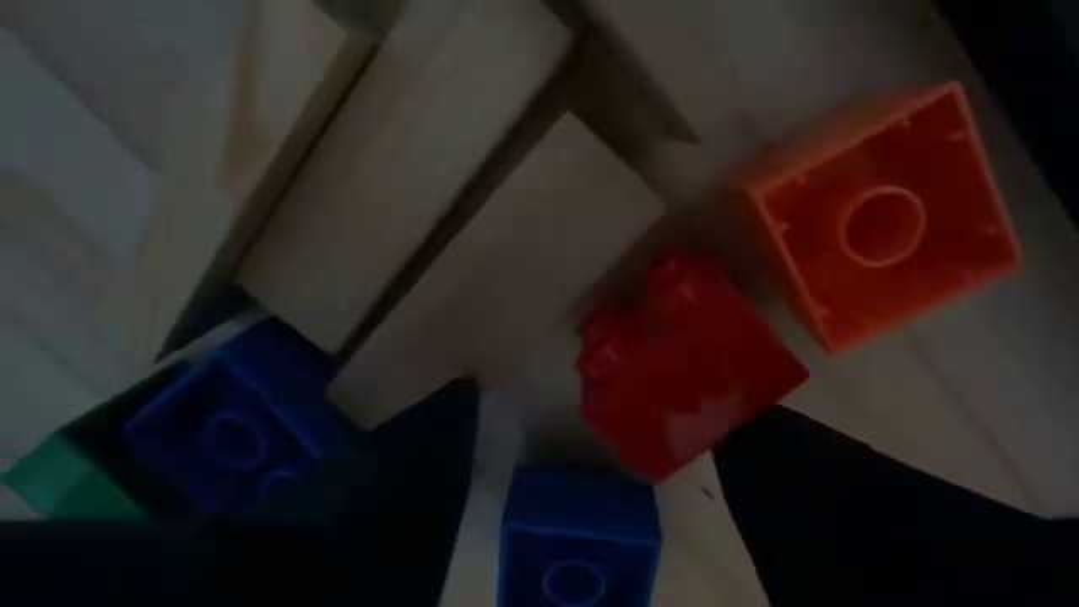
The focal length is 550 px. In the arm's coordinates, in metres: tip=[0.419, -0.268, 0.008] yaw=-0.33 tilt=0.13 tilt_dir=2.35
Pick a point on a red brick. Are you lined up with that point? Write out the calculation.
Red brick: pixel (683, 370)
Where the gripper would land: (597, 398)
Offset right in the picture ≈ 0.014 m
Offset up in the picture ≈ 0.014 m
Picture right, in the arm's axes = (cos(yaw), sin(yaw)) = (cos(-0.33), sin(-0.33)) = (0.946, -0.324)
Picture up, in the arm's axes = (-sin(yaw), cos(yaw)) = (0.324, 0.946)
Move = offset right · picture right + offset up · picture up = 0.014 · (0.946, -0.324) + 0.014 · (0.324, 0.946) = (0.018, 0.009) m
New position = tip + move = (0.419, -0.268) + (0.018, 0.009) = (0.437, -0.259) m
Distance to move = √(0.018² + 0.009²) = 0.02012 m
Lined up (within 0.02 m)? 0.02012 ≥ 0.02, so no
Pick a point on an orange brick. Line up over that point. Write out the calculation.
Orange brick: pixel (880, 216)
Where the gripper would land: (597, 398)
Offset right in the picture ≈ 0.044 m
Offset up in the picture ≈ 0.037 m
Picture right, in the arm's axes = (cos(yaw), sin(yaw)) = (cos(-0.33), sin(-0.33)) = (0.946, -0.324)
Picture up, in the arm's axes = (-sin(yaw), cos(yaw)) = (0.324, 0.946)
Move = offset right · picture right + offset up · picture up = 0.044 · (0.946, -0.324) + 0.037 · (0.324, 0.946) = (0.054, 0.021) m
New position = tip + move = (0.419, -0.268) + (0.054, 0.021) = (0.473, -0.247) m
Distance to move = √(0.054² + 0.021²) = 0.058 m
Already lined up (within 0.02 m)? 0.058 ≥ 0.02, so no
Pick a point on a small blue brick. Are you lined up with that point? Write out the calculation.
Small blue brick: pixel (582, 538)
Where the gripper would land: (597, 398)
Offset right in the picture ≈ -0.002 m
Offset up in the picture ≈ -0.026 m
Picture right, in the arm's axes = (cos(yaw), sin(yaw)) = (cos(-0.33), sin(-0.33)) = (0.946, -0.324)
Picture up, in the arm's axes = (-sin(yaw), cos(yaw)) = (0.324, 0.946)
Move = offset right · picture right + offset up · picture up = -0.002 · (0.946, -0.324) + (-0.026) · (0.324, 0.946) = (-0.010, -0.024) m
New position = tip + move = (0.419, -0.268) + (-0.010, -0.024) = (0.409, -0.292) m
Distance to move = √((-0.010)² + (-0.024)²) = 0.026 m
Lined up (within 0.02 m)? 0.026 ≥ 0.02, so no
